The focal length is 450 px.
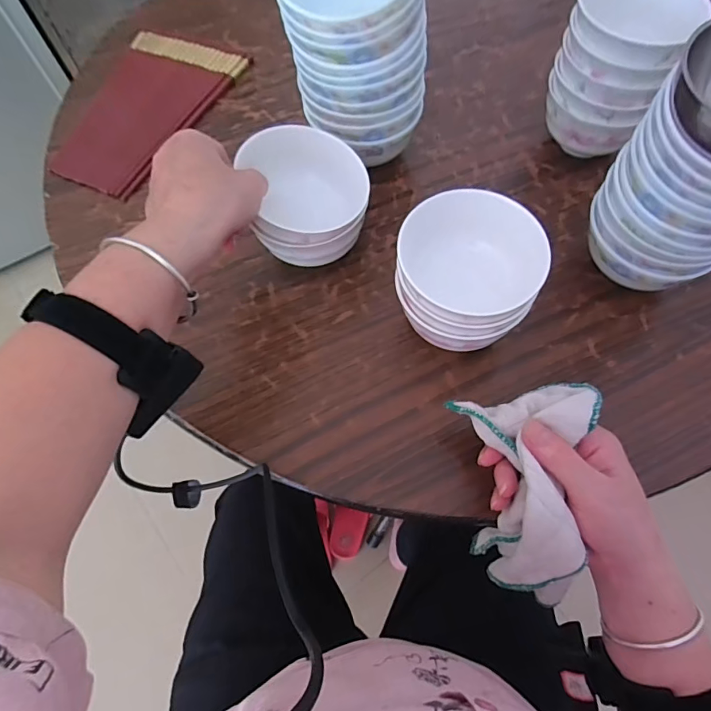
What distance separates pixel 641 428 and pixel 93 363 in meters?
0.397

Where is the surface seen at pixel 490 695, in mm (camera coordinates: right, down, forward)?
(95, 240, 287)

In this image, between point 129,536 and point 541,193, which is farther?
point 129,536

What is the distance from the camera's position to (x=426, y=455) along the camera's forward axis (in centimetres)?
34.5

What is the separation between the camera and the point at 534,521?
0.266 meters

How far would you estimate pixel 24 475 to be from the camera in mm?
221

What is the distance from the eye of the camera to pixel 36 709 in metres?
0.161

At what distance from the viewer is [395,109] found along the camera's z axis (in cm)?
41.4

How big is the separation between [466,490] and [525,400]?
0.280ft

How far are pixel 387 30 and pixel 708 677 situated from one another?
1.618ft

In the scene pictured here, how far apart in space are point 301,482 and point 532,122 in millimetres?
458

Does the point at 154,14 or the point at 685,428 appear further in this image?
the point at 154,14

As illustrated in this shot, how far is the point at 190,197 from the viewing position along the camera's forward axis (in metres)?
0.300

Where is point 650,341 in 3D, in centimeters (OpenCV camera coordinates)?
(26.2, -1.1, 38.4)

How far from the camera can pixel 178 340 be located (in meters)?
0.408

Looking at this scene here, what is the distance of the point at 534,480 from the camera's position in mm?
265

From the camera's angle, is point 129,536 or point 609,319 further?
point 129,536

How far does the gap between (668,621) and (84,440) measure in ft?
1.191

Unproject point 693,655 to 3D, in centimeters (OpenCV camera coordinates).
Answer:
(21.7, 19.3, 25.6)

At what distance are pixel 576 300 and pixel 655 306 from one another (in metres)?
0.073

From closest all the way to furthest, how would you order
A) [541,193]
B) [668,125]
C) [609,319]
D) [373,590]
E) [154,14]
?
[668,125]
[609,319]
[541,193]
[154,14]
[373,590]

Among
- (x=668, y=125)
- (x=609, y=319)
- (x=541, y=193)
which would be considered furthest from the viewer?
(x=541, y=193)

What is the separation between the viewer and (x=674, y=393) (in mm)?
363
